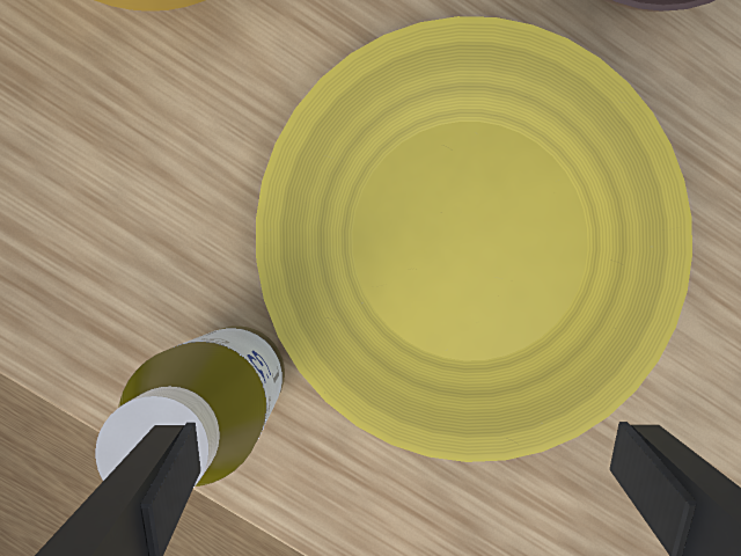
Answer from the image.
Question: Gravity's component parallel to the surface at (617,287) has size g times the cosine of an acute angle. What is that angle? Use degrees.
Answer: 70

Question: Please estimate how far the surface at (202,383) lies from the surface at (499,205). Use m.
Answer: 0.176

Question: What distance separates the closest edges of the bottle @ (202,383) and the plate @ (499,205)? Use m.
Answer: 0.006

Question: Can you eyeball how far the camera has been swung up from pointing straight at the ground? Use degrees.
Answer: 4

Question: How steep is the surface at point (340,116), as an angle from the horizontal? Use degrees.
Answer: 20

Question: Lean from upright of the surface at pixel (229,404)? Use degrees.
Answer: 26

